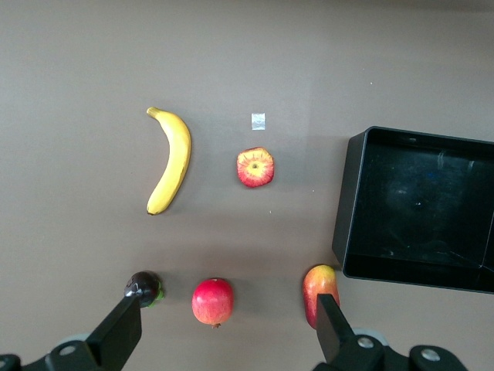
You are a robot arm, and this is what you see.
**Question:** Looking at the apple @ x=255, y=161, how wide is it?
**Answer:** Approximately 63 mm.

**Question:** What's the range from the camera to the box @ x=415, y=208?
**Answer:** Approximately 563 mm.

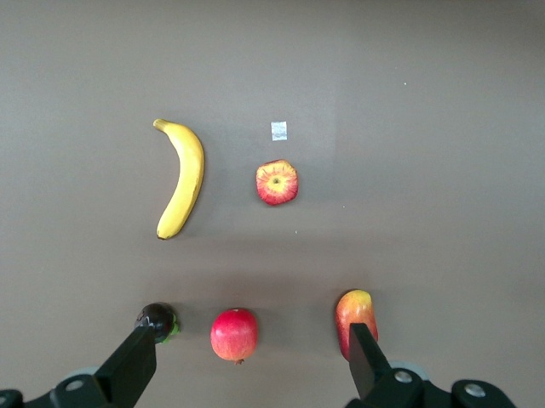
**Question:** What's the range from the camera to the apple @ x=277, y=183?
**Answer:** Approximately 483 mm.

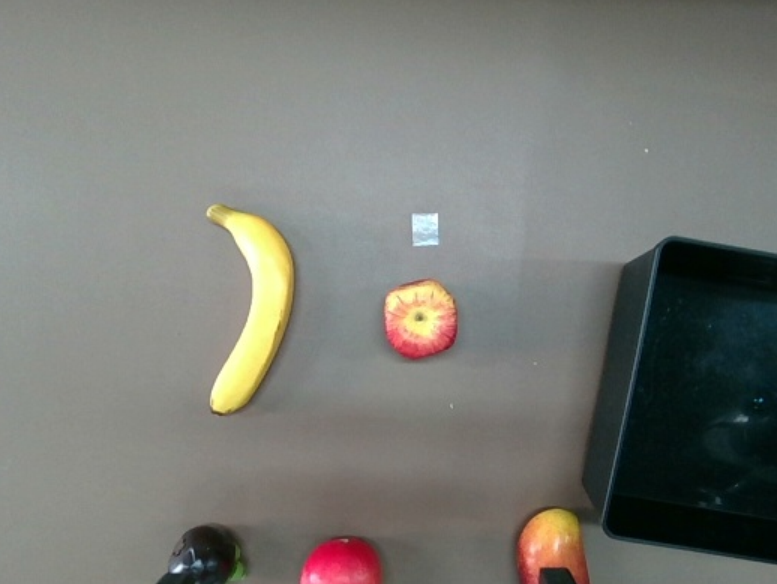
**Question:** What's the range from the camera to the apple @ x=419, y=308?
**Answer:** Approximately 490 mm.

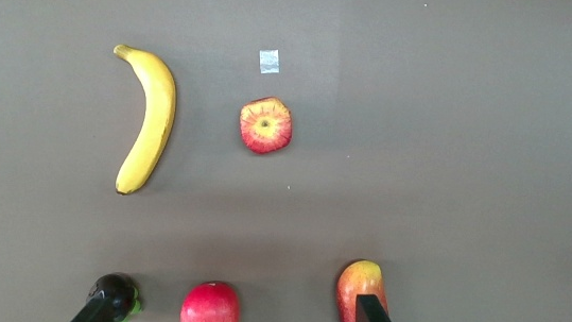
**Question:** What's the range from the camera to the apple @ x=265, y=118?
**Answer:** Approximately 486 mm.

